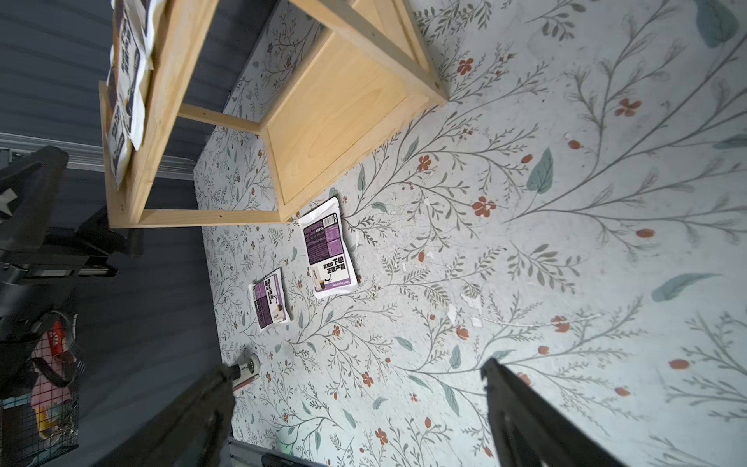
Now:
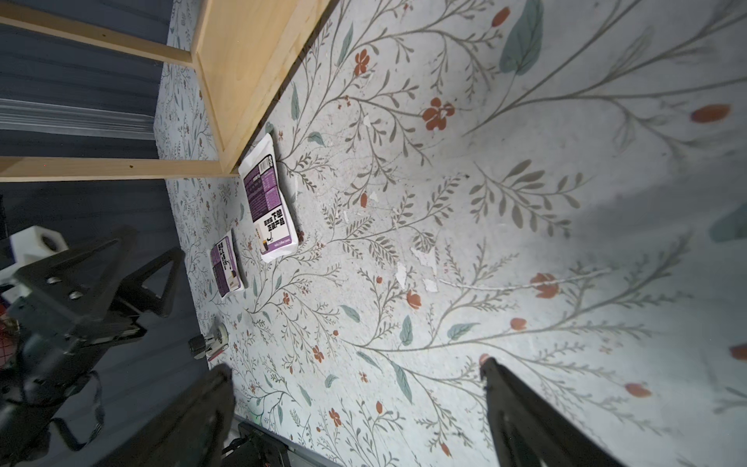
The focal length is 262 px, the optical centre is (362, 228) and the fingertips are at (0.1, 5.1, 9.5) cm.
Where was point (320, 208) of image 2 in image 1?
[379, 259]
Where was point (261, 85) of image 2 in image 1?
[333, 167]
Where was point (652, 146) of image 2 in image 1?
[618, 246]
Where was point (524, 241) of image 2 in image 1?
[545, 294]
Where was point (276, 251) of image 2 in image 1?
[332, 290]
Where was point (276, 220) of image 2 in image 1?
[336, 265]
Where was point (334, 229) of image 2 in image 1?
[392, 276]
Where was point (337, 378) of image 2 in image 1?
[387, 400]
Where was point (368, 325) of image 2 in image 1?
[420, 353]
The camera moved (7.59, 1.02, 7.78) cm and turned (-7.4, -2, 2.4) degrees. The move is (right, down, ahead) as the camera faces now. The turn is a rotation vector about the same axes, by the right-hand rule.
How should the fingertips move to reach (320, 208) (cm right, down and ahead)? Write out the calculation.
In image 1: (379, 259)
Lens distortion: small
With the camera's turn undone = (379, 259) rotated by (7.4, 2, -2.4) degrees = (389, 224)
Parallax in x = 389 − 320 = 69 px
Pixels from centre = 389 − 362 = 27 px
Depth = (focal length × move right − pixels from centre × move ahead) / parallax = (262 × 7.59 − 27 × 7.78) / 69 = (1988.58 − 210.06) / 69 = 1778.52 / 69 = 25.8 cm
Right of the camera = (x − centre x) × depth / focal length = (320 − 362) × 25.8 / 262 = -4.1 cm
Down from the camera = (y − centre y) × depth / focal length = (208 − 228) × 25.8 / 262 = -2.0 cm
Offset = (right, down, depth) − fingertips = (-4.1, -2.0, 25.8) − (0.1, 5.1, 9.5) = (-4.2, -7.1, 16.3) cm
Is that point where the fingertips would close? no
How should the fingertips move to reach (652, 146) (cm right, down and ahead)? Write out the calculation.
In image 1: (618, 246)
Lens distortion: small, but non-square pixels can throw off triangulation
Depth by eye ≈ 10.3 cm
Right of the camera ≈ 11.5 cm
Down from the camera ≈ -3.0 cm
Offset = (right, down, depth) − fingertips = (11.5, -3.0, 10.3) − (0.1, 5.1, 9.5) = (11.4, -8.1, 0.8) cm
Is that point where the fingertips would close? no
